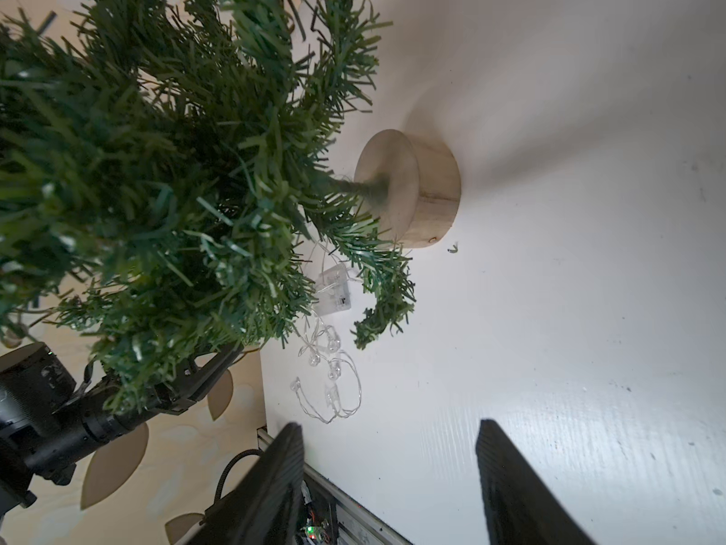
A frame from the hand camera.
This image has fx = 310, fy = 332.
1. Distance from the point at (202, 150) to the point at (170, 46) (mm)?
73 mm
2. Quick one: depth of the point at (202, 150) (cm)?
12.8 cm
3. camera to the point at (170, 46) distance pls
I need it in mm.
158 mm
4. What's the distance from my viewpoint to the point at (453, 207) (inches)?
10.0 in
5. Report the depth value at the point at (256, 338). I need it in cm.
15.0 cm
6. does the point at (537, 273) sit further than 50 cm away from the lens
no
